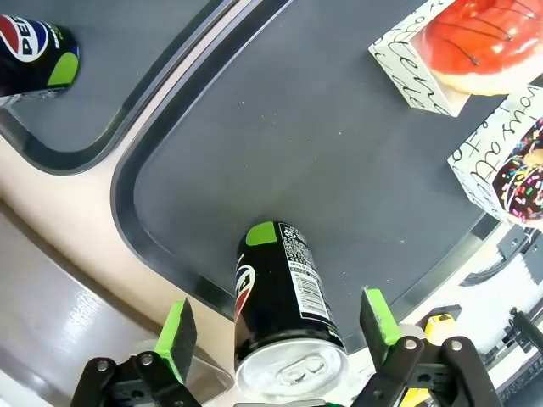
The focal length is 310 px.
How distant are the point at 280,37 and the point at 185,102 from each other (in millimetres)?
72

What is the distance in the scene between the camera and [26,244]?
0.666ft

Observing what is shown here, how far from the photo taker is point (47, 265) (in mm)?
213

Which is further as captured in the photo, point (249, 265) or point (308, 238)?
point (308, 238)

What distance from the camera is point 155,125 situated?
0.181m

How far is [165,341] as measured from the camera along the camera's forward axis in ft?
0.336

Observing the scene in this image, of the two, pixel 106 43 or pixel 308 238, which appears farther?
pixel 308 238

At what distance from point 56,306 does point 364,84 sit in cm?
32.5

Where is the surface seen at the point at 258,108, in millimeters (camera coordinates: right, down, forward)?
(-12, -70, 185)

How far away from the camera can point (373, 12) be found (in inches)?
6.38

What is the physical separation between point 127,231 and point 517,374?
3.178ft

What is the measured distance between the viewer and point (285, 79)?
0.178 metres

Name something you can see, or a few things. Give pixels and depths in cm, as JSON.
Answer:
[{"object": "matte black tray", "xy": [280, 144], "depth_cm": 19.6}, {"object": "upright slim black soda can", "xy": [283, 314], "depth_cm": 13.0}]

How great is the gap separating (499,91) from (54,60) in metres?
0.241

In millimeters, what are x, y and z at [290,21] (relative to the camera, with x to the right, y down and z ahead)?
(8, -122, 162)

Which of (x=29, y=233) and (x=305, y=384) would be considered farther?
(x=29, y=233)

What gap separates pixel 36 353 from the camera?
0.261 m

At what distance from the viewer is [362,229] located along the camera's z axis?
231 millimetres
